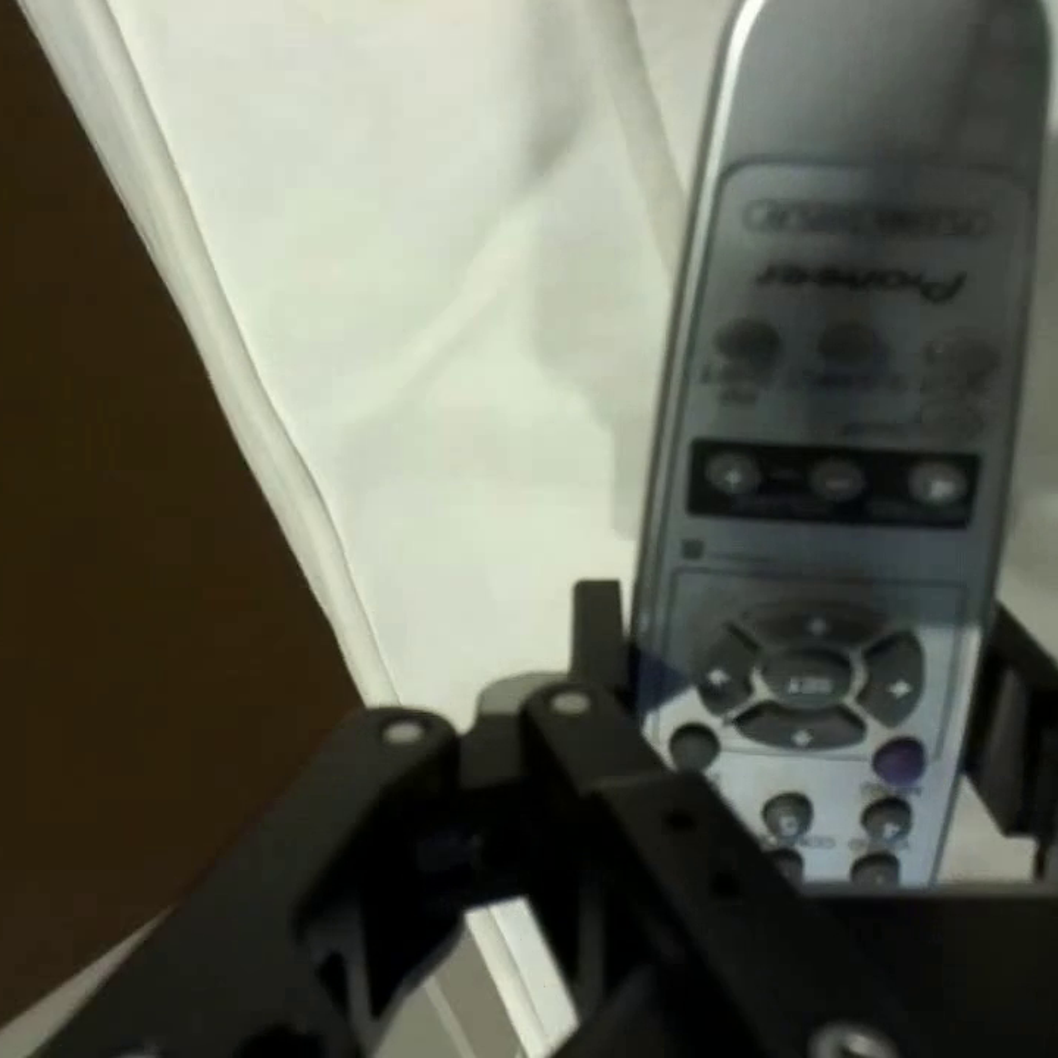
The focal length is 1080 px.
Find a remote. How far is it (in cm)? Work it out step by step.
Pixel: (844, 365)
Edges: (659, 410), (1011, 455)
Size in pixels = sqrt((1011 - 659)**2 + (455 - 410)**2) = 355 px
Actual size ~ 4.4 cm
Distance = focal length * actual size / size in pixels = 1080 * 4.4 / 355 = 13.4 cm
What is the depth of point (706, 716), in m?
0.146
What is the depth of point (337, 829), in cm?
10.1
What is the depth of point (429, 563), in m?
0.227
